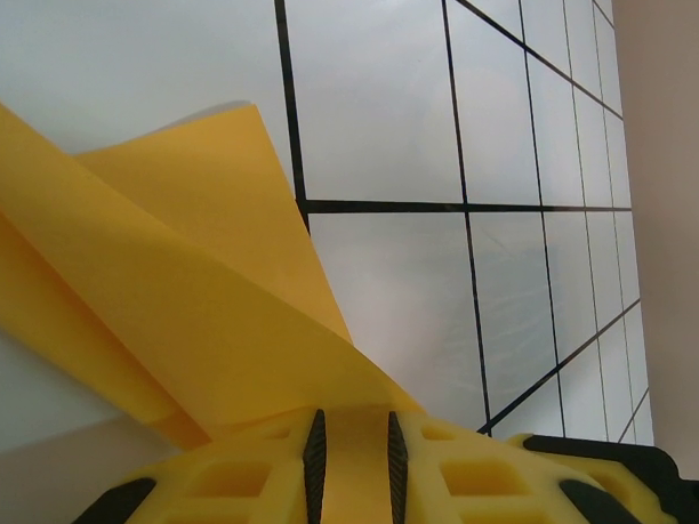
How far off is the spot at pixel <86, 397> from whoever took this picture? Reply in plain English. The depth is 84 millimetres.
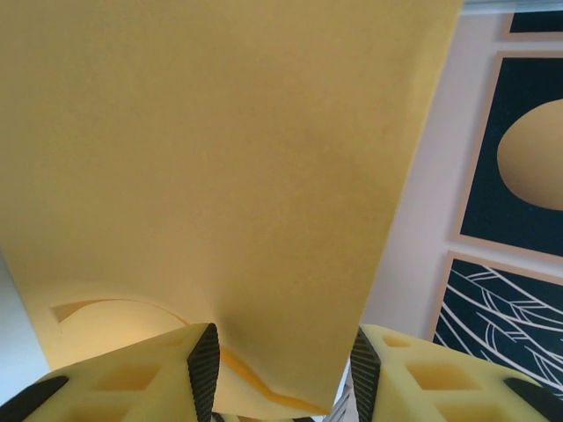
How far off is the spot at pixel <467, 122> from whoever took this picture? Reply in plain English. The depth is 584 millimetres.
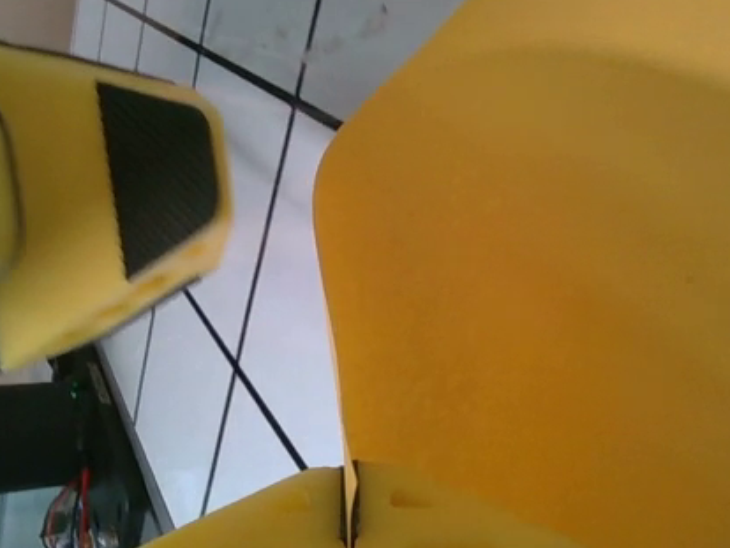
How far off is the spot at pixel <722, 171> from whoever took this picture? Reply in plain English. The depth is 109 millimetres.
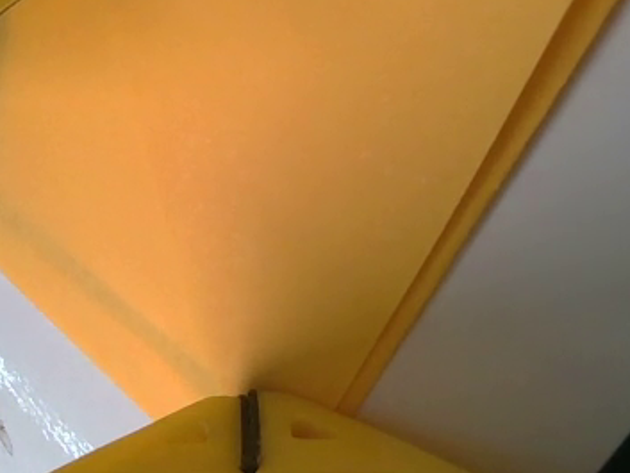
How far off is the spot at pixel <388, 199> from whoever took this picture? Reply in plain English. The depth is 76 millimetres.
